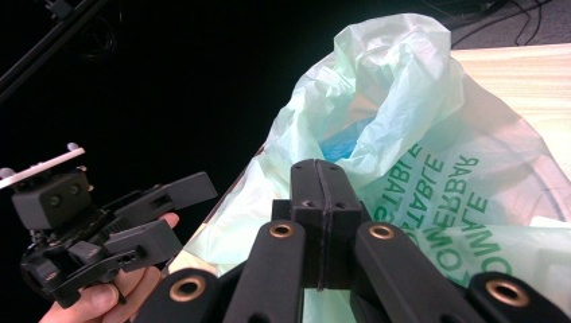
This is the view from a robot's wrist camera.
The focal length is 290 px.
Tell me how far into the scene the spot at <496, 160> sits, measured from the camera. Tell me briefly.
15.6 centimetres or so.
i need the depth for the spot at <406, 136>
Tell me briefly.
Roughly 12.4 centimetres.
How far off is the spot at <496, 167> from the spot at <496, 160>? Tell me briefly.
Estimated: 0.4 centimetres.
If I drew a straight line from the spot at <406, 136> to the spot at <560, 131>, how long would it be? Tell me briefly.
Close to 24.6 centimetres.
